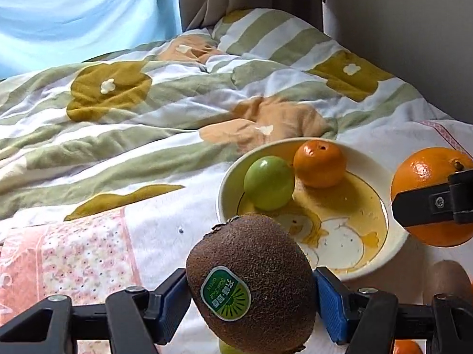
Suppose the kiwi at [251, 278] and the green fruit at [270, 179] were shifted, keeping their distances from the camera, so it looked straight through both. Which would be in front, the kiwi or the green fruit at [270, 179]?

The kiwi.

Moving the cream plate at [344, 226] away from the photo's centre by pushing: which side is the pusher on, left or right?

Left.

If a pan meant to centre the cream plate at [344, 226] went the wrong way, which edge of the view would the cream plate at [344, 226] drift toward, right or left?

Right.

